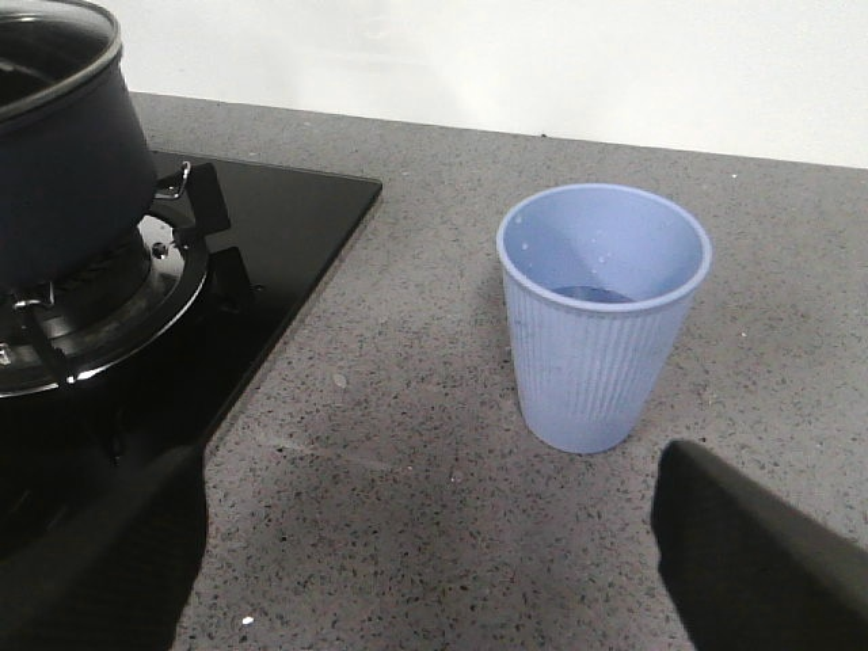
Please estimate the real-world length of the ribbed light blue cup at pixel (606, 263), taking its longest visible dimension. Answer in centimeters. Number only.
11.8
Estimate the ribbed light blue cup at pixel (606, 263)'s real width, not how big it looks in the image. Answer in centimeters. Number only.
7.4
